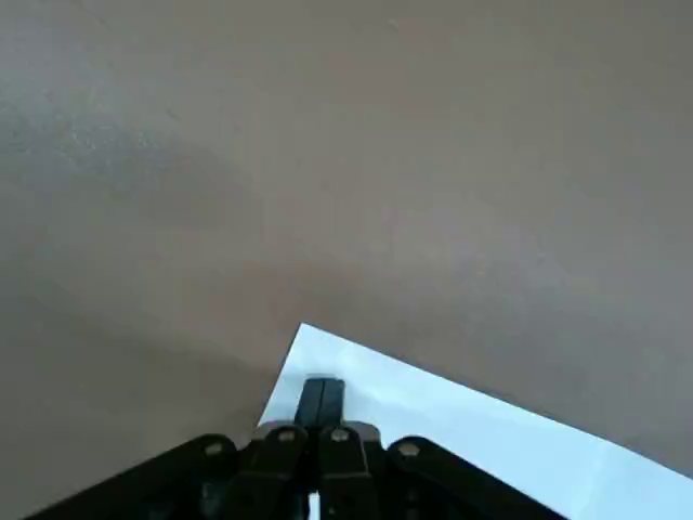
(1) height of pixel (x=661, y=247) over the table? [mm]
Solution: 0 mm.
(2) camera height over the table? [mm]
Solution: 153 mm.
